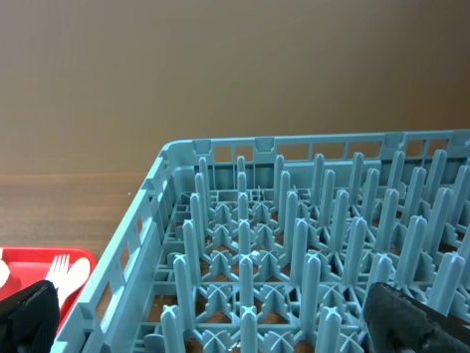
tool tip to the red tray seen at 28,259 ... 38.9 cm
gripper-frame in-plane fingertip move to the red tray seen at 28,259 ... 23.2 cm left, 18.8 cm down
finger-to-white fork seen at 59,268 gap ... 34.1 cm
